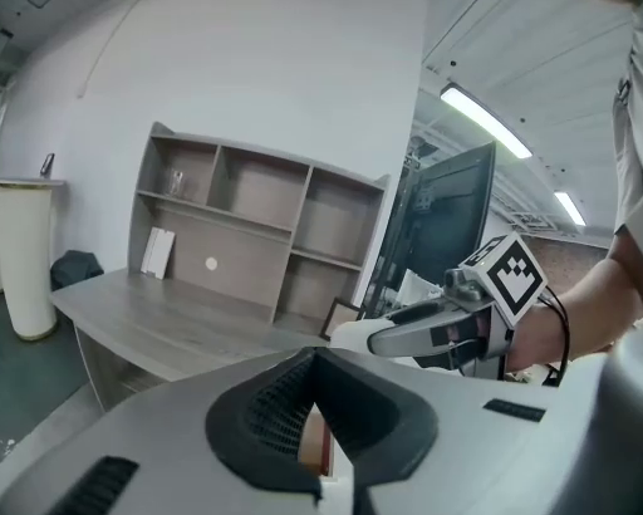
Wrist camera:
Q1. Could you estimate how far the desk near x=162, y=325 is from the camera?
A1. 42.1 cm.

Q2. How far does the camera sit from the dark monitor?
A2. 84.7 cm from the camera.

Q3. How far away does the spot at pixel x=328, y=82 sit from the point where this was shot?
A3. Its depth is about 60.5 cm.

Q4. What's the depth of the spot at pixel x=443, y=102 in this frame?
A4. The depth is 152.9 cm.

